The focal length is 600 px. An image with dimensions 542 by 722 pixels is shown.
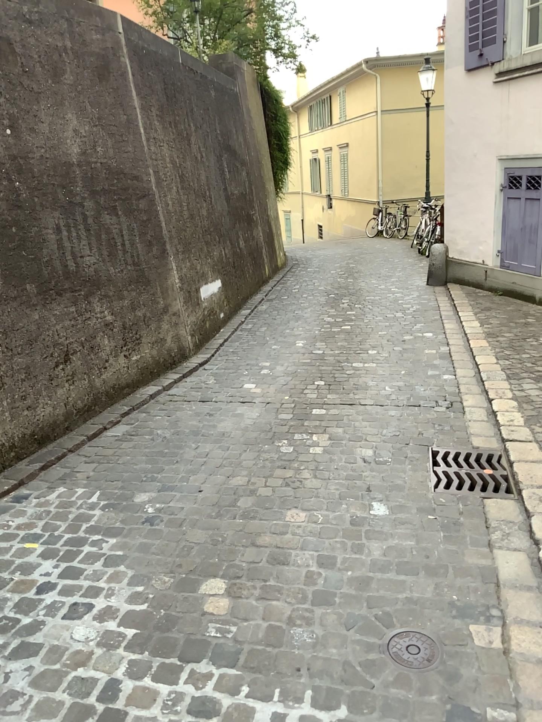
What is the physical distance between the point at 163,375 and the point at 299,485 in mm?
2204

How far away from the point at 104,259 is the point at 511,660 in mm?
3443

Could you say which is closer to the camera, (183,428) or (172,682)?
(172,682)

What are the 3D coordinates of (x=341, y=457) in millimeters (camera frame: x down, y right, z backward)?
(535, 379, -3277)

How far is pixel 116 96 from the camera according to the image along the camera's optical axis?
14.9 ft

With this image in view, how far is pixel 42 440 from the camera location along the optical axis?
3.56 metres

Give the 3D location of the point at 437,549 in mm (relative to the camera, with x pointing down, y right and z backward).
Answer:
(765, 662, -2402)

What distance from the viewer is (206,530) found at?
263 cm

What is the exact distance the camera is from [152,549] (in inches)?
98.3

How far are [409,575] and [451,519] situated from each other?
1.52 feet

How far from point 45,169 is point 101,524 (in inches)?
88.2

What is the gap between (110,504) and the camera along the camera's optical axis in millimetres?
2881

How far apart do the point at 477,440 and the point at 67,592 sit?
2.29 metres

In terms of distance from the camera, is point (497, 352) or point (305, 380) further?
point (497, 352)

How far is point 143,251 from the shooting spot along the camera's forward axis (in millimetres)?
4738

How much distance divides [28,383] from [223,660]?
2.16 m

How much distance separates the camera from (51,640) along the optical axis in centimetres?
202

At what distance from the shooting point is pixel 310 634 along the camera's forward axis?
1.99 meters

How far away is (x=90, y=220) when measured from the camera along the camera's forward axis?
4086mm

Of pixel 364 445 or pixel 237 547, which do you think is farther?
pixel 364 445

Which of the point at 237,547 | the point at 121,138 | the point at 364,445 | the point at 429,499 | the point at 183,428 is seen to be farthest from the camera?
the point at 121,138

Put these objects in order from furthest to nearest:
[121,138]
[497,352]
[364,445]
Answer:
[497,352]
[121,138]
[364,445]

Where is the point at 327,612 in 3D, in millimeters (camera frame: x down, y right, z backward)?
(883, 193, -2092)
